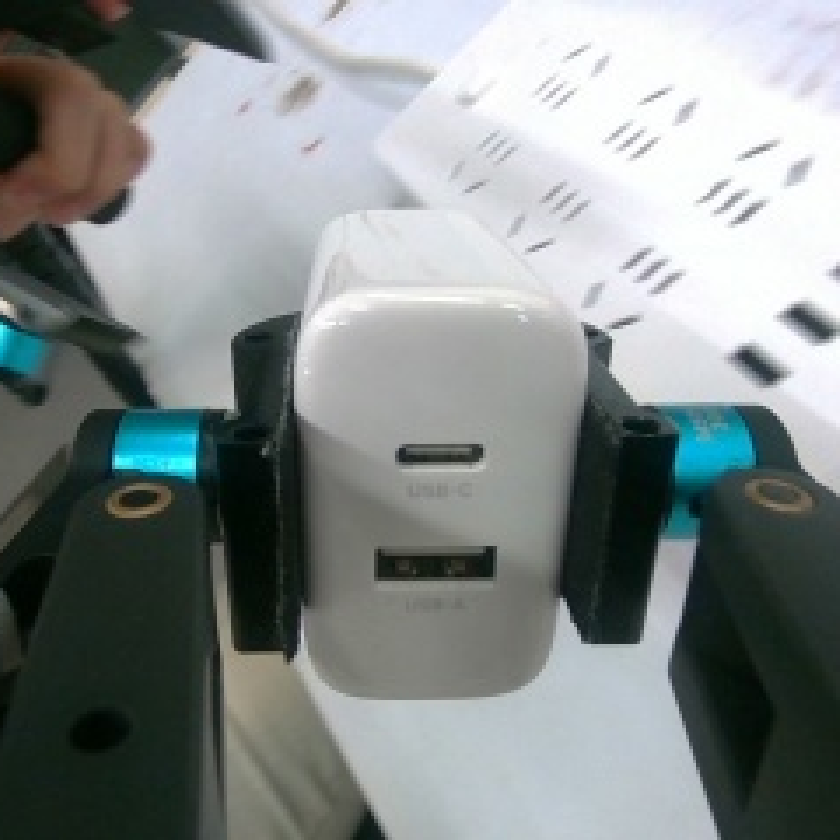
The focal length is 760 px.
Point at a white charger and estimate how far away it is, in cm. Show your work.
Location: (439, 376)
Opposite edges: (302, 455), (572, 455)
Apparent size = 572 - 302 = 270 px
True size ≈ 3.1 cm
Distance from the camera = focal length · true size / apparent size = 760 · 3.1 / 270 = 8.7 cm
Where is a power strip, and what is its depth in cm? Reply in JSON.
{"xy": [813, 271], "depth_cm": 17.1}
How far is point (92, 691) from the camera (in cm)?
5.2
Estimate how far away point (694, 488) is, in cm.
8.5
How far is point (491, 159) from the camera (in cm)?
25.5
